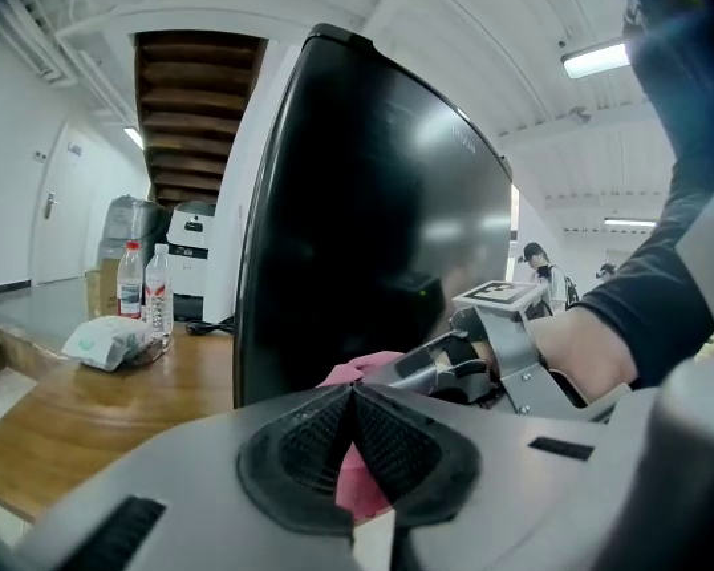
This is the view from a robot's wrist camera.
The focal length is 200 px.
The photo places the surface at (234, 268) at a depth of 1.31 m.
The photo places the surface at (254, 150) at a depth of 1.15 m.
The photo places the surface at (179, 243) at a depth of 1.38 m.
The photo places the surface at (213, 191) at a depth of 2.25 m.
The photo places the surface at (195, 233) at a depth of 1.44 m.
The photo places the surface at (219, 209) at a depth of 0.99 m.
The camera sees the surface at (516, 187) at a depth of 2.43 m.
A string stretched from the surface at (195, 233) to the surface at (179, 243) would measure 0.17 m.
